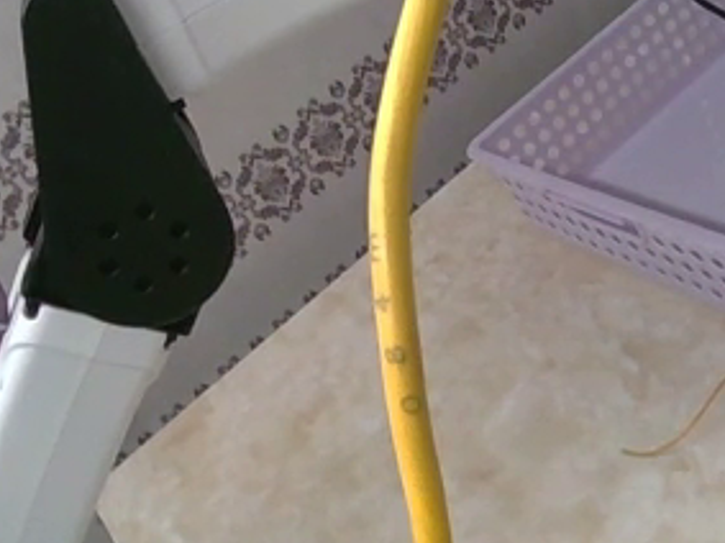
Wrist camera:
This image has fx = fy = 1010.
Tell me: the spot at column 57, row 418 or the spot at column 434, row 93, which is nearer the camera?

The spot at column 57, row 418.

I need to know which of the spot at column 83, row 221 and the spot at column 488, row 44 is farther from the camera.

The spot at column 488, row 44.

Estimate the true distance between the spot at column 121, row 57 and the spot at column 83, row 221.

5.7 cm.

